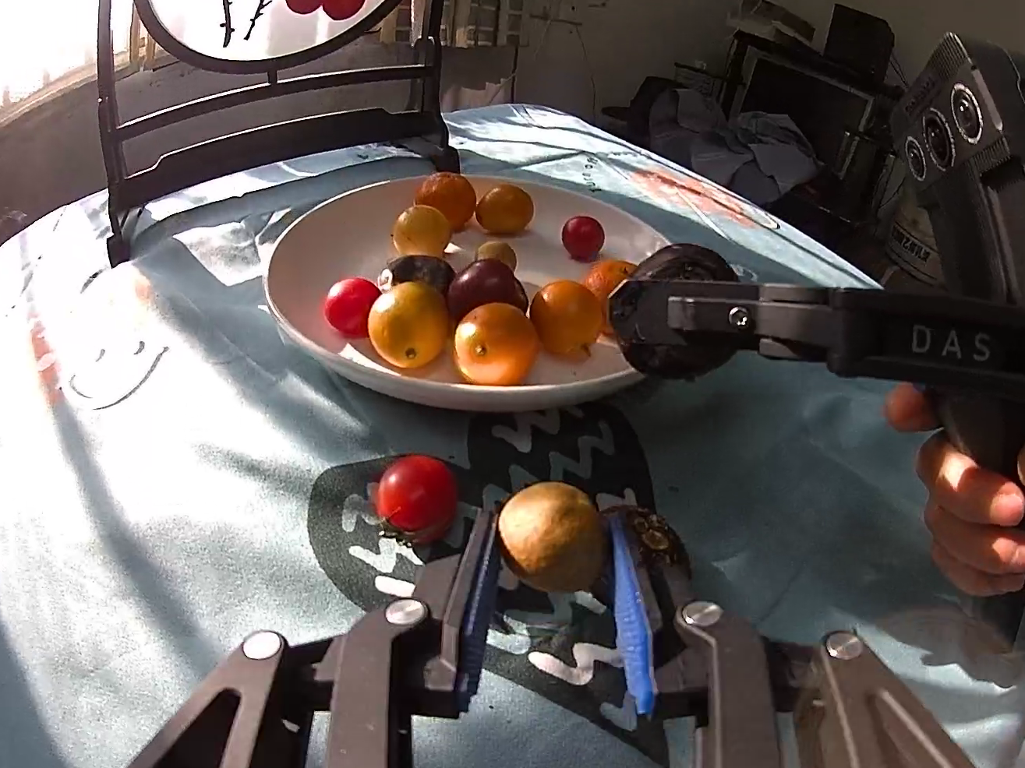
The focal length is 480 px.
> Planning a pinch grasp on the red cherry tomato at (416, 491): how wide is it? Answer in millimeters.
31 millimeters
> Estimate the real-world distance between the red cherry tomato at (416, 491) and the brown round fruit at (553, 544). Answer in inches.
2.6 inches
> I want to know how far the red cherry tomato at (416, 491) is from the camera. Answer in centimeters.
15.9 centimeters
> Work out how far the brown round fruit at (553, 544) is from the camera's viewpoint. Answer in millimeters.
114 millimeters
